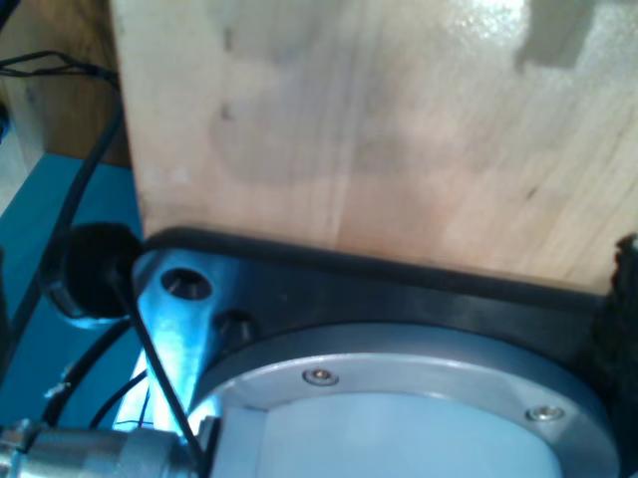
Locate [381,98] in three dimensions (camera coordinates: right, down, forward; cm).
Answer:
(1.1, -2.6, 10.7)

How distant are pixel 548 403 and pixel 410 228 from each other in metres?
0.056

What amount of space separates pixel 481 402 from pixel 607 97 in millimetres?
78

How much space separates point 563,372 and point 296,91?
9.4 cm

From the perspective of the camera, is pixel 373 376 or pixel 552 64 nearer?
pixel 552 64

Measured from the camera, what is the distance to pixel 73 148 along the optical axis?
1.296 metres

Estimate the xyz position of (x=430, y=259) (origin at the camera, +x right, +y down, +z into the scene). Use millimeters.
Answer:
(25, 4, 136)

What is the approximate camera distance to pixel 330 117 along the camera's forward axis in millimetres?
111

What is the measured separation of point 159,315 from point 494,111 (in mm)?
95

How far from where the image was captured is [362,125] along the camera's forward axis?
0.112m

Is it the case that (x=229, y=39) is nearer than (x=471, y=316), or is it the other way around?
(x=229, y=39)

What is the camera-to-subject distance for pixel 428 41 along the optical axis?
9.9 cm

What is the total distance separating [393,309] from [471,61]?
0.200ft

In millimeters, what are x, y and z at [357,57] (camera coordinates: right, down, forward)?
(7, -31, 102)

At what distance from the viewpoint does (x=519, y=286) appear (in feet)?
0.449

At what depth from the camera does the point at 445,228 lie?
12.8 centimetres

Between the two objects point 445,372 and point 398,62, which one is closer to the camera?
point 398,62

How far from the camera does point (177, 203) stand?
13.2cm

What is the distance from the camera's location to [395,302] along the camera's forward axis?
0.139m

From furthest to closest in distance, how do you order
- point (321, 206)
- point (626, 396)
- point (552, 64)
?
point (626, 396), point (321, 206), point (552, 64)

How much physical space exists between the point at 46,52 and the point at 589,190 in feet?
3.896

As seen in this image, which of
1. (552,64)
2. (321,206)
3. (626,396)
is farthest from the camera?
(626,396)

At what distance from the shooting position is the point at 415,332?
0.464 ft
